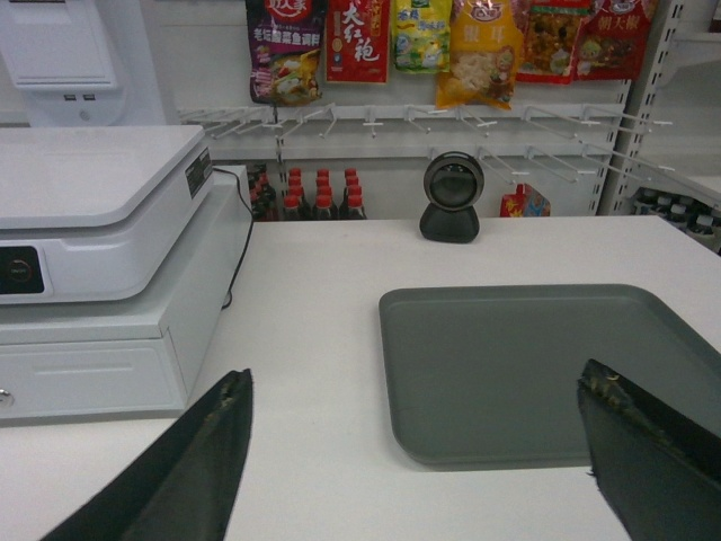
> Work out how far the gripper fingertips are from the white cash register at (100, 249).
I'd put it at 31.0 centimeters.
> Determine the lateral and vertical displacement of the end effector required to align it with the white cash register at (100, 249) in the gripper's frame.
Shift 20.2 centimeters to the left and 7.9 centimeters down.
